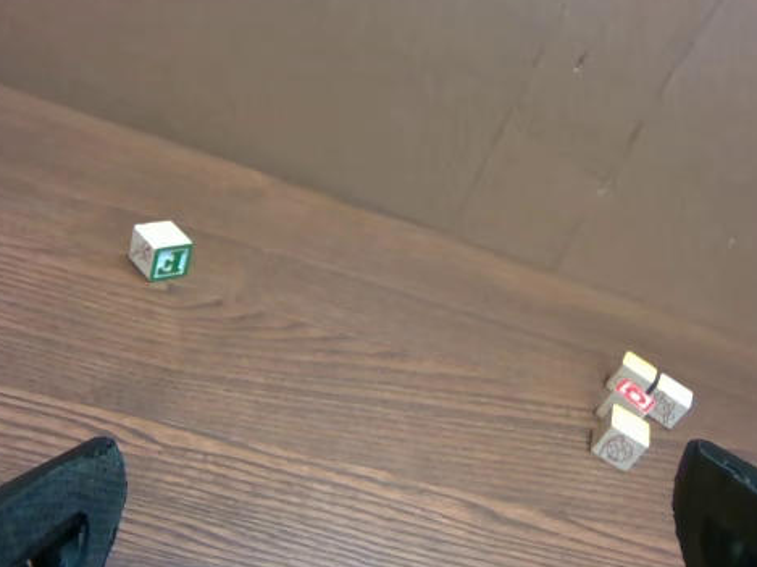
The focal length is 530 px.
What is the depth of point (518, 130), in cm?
58.3
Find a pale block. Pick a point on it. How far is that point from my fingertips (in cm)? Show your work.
Where the fingertips would meet: pixel (387, 468), depth: about 9.5 cm
Pale block: pixel (622, 432), depth: about 37.7 cm
Ahead = object depth - fingertip depth = 37.7 - 9.5 = 28.2 cm
Right of the fingertips: about 16.7 cm
Down from the fingertips: about 7.4 cm
Distance = sqrt(ahead^2 + right^2 + down^2) = sqrt(28.2^2 + 16.7^2 + 7.4^2) = 33.6 cm
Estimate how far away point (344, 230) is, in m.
0.547
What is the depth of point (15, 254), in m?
0.342
